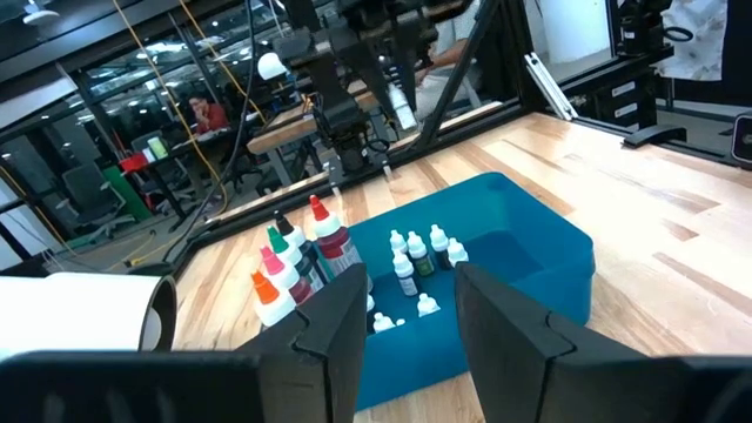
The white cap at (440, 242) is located 28.9 cm from the end effector's fingertips.
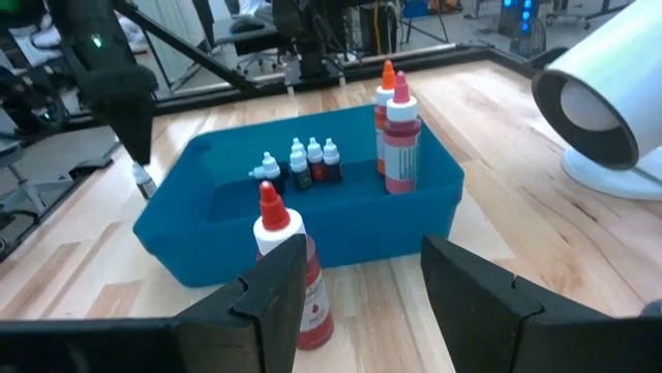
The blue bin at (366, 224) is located 14.4 cm from the end effector's fingertips.
